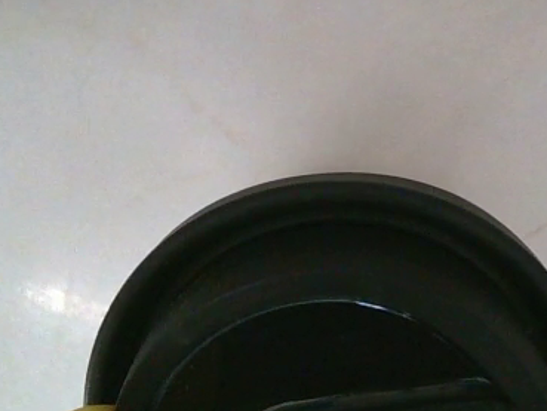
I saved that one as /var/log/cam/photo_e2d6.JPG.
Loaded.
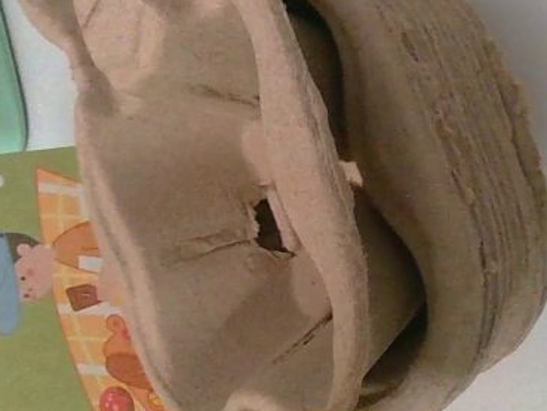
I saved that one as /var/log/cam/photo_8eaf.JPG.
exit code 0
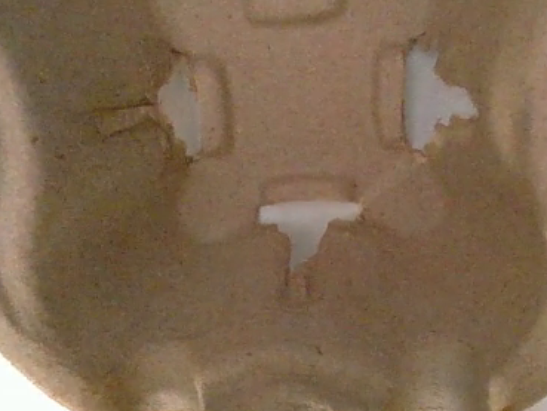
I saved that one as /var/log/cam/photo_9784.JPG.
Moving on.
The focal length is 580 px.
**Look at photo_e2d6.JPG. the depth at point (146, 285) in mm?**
~97 millimeters

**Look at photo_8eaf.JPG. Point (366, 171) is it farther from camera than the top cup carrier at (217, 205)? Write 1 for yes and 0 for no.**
0

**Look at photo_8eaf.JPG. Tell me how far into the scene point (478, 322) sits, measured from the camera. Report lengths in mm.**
~98 millimeters

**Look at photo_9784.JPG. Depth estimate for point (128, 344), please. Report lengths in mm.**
~102 millimeters

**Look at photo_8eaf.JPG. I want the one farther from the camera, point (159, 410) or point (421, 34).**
point (159, 410)

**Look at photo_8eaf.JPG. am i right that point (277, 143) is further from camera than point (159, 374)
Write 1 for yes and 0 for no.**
0

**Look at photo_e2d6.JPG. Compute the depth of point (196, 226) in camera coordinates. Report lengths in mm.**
~94 millimeters

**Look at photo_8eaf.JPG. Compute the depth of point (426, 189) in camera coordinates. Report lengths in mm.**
~95 millimeters

